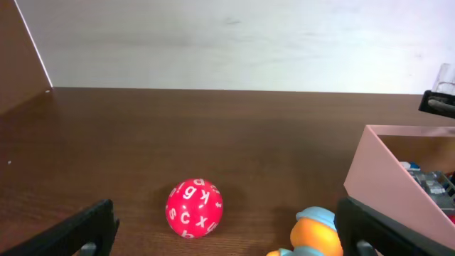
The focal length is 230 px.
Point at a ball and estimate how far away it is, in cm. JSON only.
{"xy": [195, 201], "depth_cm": 23.9}
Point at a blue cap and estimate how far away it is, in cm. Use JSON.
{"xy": [320, 214], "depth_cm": 23.3}
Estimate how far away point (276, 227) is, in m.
0.274
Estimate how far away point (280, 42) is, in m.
0.557
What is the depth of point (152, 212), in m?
0.294
